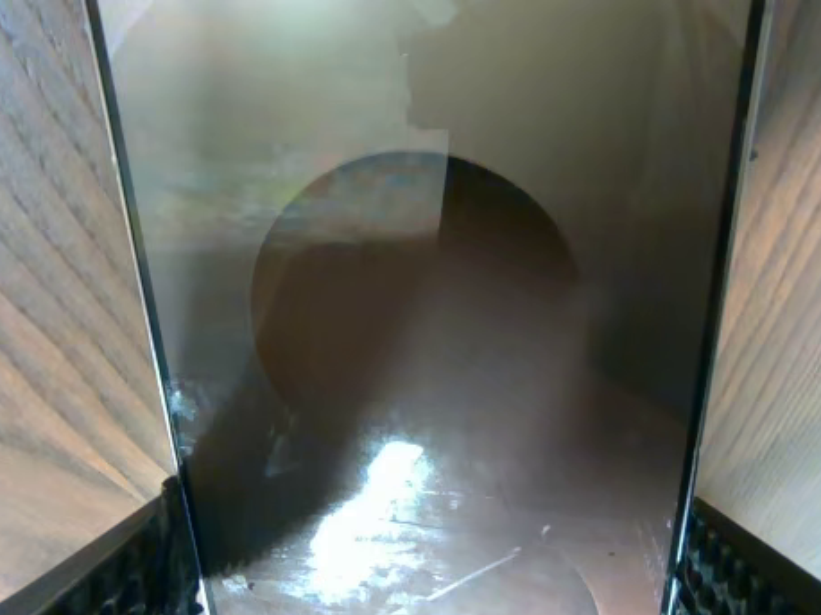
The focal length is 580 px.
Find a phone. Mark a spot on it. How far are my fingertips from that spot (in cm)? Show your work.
Where the fingertips would meet: at (442, 529), depth ≈ 9.5 cm
Phone: at (432, 173), depth ≈ 7.4 cm
Ahead = object depth − fingertip depth = 7.4 − 9.5 = -2.1 cm
Right of the fingertips ≈ -0.1 cm
Down from the fingertips ≈ -5.3 cm
Straight-line distance = √(ahead² + right² + down²) = √((-2.1)² + (-0.1)² + (-5.3)²) = 5.7 cm
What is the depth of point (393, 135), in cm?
7.3
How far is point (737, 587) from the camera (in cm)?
7.2
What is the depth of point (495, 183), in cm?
7.4
